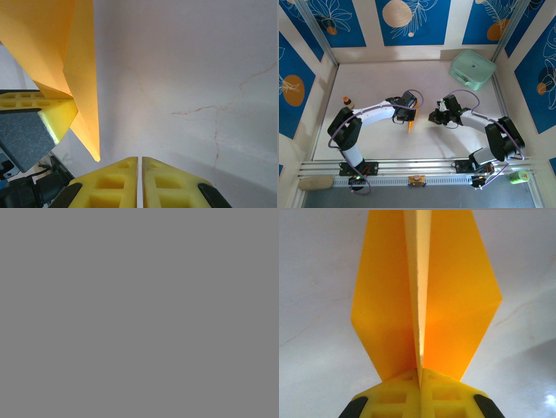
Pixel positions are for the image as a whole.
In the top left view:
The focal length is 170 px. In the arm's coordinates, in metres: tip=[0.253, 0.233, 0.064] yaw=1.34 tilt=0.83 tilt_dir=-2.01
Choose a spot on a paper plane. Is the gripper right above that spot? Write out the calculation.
Paper plane: pixel (80, 65)
Going straight down, the gripper lands at: (191, 133)
Gap right in the picture ≈ -0.078 m
Gap up in the picture ≈ 0.048 m
Picture right, in the arm's axes = (cos(yaw), sin(yaw)) = (cos(1.34), sin(1.34)) = (0.229, 0.973)
Picture up, in the arm's axes = (-sin(yaw), cos(yaw)) = (-0.973, 0.229)
Move = gap right × picture right + gap up × picture up = -0.078 × (0.229, 0.973) + 0.048 × (-0.973, 0.229) = (-0.065, -0.065) m
Goal = tip + move = (0.253, 0.233) + (-0.065, -0.065) = (0.188, 0.168) m
Length of the move = √((-0.065)² + (-0.065)²) = 0.092 m
Lined up (within 0.02 m)? 0.092 ≥ 0.02, so no
